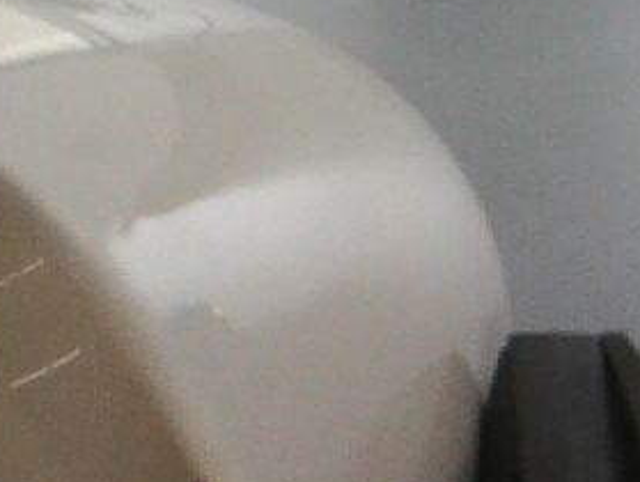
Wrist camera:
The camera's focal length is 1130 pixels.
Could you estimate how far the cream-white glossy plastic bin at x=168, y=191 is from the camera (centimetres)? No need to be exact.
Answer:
Around 8 centimetres.
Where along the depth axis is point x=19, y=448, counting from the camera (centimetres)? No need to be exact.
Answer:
Around 17 centimetres.
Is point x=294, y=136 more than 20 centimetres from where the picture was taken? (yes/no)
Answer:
No.
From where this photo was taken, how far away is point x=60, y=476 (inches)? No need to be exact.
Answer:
Around 7 inches.
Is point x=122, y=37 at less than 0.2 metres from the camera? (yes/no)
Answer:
Yes.
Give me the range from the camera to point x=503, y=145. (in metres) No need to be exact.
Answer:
Around 1.40 metres.
